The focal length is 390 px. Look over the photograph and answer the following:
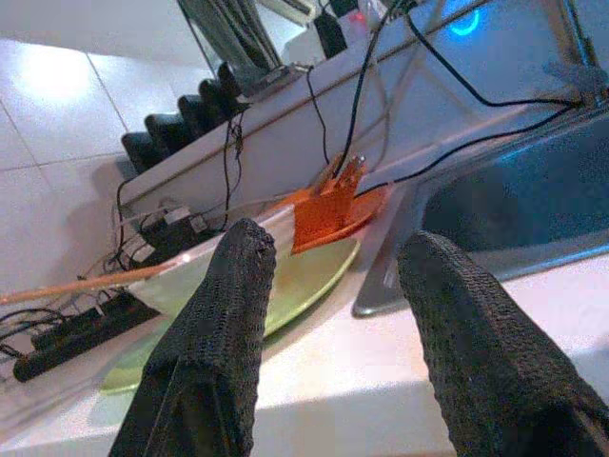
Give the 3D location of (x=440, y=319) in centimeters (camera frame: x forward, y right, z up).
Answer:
(7.7, 2.6, -1.8)

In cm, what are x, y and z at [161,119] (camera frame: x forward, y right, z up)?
(85.7, -33.0, 25.0)

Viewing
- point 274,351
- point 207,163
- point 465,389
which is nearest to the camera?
point 465,389

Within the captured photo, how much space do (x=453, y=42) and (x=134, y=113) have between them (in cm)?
83.2

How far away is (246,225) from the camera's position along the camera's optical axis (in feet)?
0.338

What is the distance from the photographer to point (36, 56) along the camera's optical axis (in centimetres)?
86.7

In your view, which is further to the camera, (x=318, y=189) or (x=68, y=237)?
(x=68, y=237)

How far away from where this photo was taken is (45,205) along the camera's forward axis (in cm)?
77.8

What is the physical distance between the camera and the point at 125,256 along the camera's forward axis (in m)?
0.793

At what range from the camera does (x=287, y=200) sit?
58.8 centimetres

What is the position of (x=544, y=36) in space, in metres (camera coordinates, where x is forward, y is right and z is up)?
(0.529, 0.326, 0.270)

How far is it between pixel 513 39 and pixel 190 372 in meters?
0.641

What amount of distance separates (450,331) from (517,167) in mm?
508

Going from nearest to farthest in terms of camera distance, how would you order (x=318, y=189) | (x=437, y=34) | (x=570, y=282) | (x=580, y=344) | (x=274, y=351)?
(x=580, y=344)
(x=570, y=282)
(x=274, y=351)
(x=318, y=189)
(x=437, y=34)

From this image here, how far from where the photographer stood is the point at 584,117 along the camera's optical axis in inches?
18.99

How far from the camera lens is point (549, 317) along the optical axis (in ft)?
0.472

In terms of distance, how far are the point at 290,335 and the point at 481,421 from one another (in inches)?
7.26

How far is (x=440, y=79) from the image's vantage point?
58.1 centimetres

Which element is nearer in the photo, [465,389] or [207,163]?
[465,389]

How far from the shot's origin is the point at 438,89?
1.928 feet

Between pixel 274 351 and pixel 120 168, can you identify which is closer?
pixel 274 351

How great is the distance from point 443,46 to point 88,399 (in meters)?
0.612

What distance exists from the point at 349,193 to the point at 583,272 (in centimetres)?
33.6
